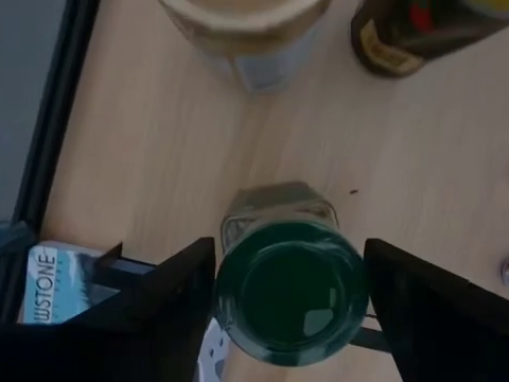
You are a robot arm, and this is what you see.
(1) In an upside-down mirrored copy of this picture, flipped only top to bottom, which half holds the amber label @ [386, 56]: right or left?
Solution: Right
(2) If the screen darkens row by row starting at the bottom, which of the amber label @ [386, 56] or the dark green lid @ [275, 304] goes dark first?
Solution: The dark green lid
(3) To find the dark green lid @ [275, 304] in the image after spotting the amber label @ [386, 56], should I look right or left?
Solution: Left
